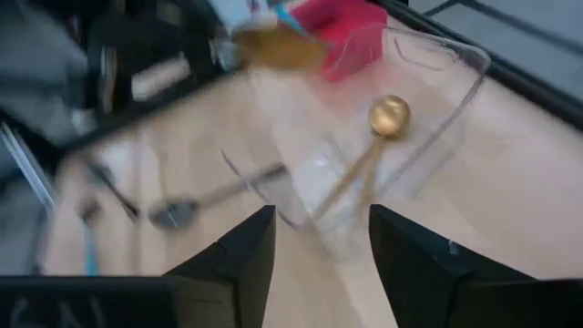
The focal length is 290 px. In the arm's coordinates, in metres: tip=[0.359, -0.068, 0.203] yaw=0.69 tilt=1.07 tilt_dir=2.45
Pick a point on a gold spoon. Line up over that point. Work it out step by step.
Gold spoon: pixel (389, 112)
Spot straight below the gripper: (379, 324)
Gap right in the picture ≈ 0.057 m
Gap up in the picture ≈ 0.233 m
Picture right, in the arm's axes = (cos(yaw), sin(yaw)) = (cos(0.69), sin(0.69)) = (0.771, 0.637)
Picture up, in the arm's axes = (-sin(yaw), cos(yaw)) = (-0.637, 0.771)
Move = gap right × picture right + gap up × picture up = 0.057 × (0.771, 0.637) + 0.233 × (-0.637, 0.771) = (-0.104, 0.216) m
New position = tip + move = (0.359, -0.068) + (-0.104, 0.216) = (0.255, 0.148) m
Distance to move = √((-0.104)² + 0.216²) = 0.240 m
Lined up before moving (within 0.02 m)? 0.240 ≥ 0.02, so no
